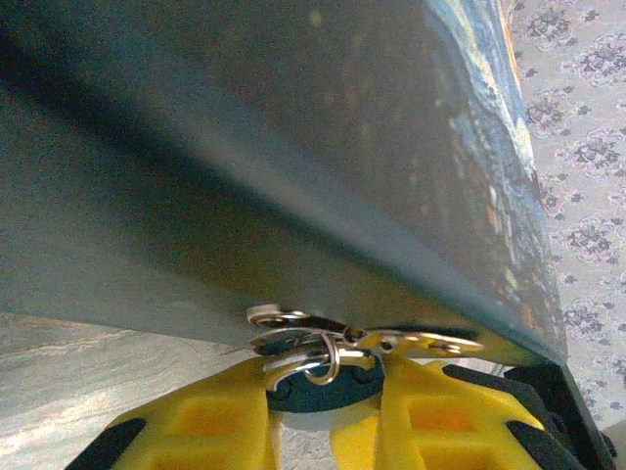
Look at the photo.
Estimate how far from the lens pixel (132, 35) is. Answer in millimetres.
29 millimetres
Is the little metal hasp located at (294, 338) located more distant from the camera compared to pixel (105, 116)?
yes
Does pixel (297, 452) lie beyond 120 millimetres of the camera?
yes
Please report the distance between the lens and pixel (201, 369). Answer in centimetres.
14.4 centimetres
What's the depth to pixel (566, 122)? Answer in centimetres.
51.8 centimetres
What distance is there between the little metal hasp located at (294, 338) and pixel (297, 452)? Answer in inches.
5.9 inches
